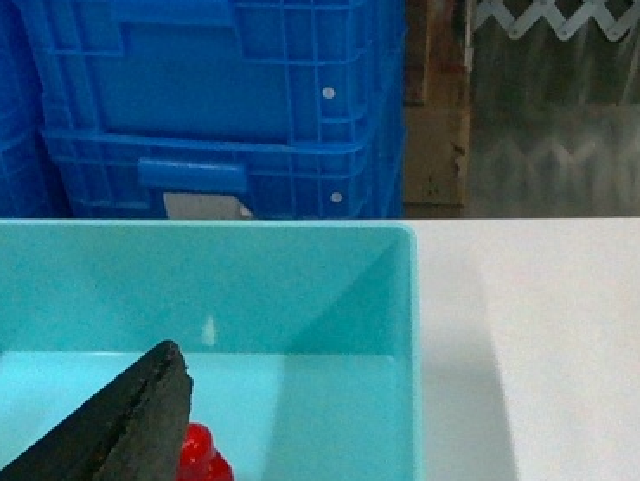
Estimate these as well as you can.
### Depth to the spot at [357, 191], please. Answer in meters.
I'd say 0.68m.

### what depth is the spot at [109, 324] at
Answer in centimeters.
48cm from the camera.

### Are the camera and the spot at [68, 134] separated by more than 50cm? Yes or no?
Yes.

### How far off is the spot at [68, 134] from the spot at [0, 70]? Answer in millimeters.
Close to 79mm.

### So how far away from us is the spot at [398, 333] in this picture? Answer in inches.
The depth is 17in.

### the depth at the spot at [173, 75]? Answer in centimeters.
Around 64cm.

